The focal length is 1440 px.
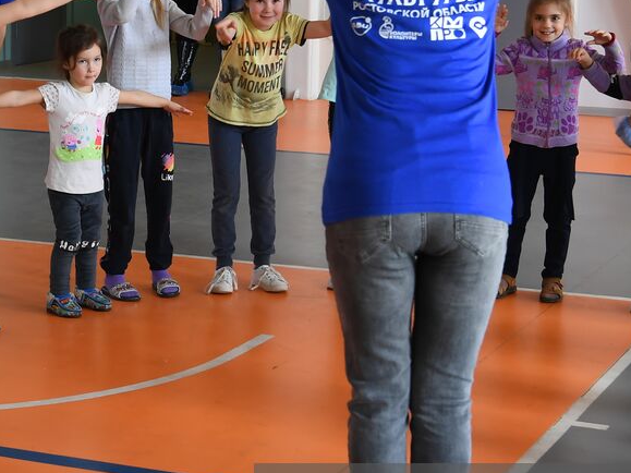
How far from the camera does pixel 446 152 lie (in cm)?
297

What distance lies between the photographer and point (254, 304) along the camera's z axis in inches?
234

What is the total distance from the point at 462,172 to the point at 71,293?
3121 millimetres

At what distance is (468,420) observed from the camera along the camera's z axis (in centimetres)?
313

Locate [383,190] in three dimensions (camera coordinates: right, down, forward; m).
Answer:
(0.14, -0.10, 2.96)

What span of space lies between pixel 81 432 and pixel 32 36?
426 inches

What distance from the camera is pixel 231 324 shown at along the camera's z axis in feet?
18.5

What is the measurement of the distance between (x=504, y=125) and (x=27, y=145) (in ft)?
12.2

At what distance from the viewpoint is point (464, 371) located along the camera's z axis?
122 inches

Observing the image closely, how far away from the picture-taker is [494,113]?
3.12 meters

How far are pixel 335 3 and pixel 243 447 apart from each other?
172 cm

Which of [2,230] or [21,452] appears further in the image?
[2,230]

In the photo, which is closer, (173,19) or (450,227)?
(450,227)

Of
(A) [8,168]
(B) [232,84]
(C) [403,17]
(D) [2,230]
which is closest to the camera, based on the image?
(C) [403,17]

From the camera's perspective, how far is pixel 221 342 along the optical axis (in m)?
5.39

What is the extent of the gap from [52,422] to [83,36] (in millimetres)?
1748

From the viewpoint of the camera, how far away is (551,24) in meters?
5.99

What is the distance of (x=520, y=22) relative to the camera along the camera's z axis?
12122 millimetres

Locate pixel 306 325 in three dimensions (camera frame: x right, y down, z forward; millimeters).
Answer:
(-35, 347, 5661)

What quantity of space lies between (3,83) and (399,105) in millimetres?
10366

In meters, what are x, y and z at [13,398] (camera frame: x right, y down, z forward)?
(-0.99, 0.53, 4.68)

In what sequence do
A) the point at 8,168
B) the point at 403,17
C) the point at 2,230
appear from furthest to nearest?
the point at 8,168
the point at 2,230
the point at 403,17
